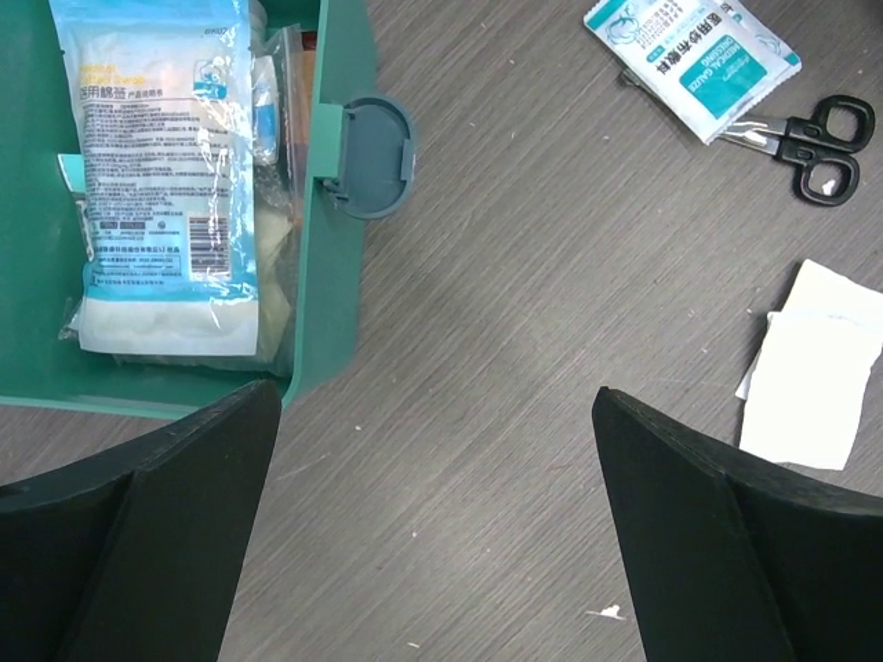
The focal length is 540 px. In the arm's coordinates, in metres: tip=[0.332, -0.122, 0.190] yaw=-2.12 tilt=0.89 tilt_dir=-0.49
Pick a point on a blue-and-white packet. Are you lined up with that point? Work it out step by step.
Blue-and-white packet: pixel (704, 61)
Going straight down, the gripper lands at: (456, 365)
Offset right in the image ≈ 0.137 m
Offset up in the image ≈ 0.172 m
Image right, in the arm's axes = (cos(yaw), sin(yaw)) = (cos(-2.12), sin(-2.12)) = (-0.522, -0.853)
Image up, in the arm's axes = (-sin(yaw), cos(yaw)) = (0.853, -0.522)
Move = offset right × image right + offset up × image up = 0.137 × (-0.522, -0.853) + 0.172 × (0.853, -0.522) = (0.075, -0.207) m
Goal = tip + move = (0.332, -0.122) + (0.075, -0.207) = (0.407, -0.329) m
Distance to move = √(0.075² + (-0.207)²) = 0.220 m
Lined up (within 0.02 m)? 0.220 ≥ 0.02, so no
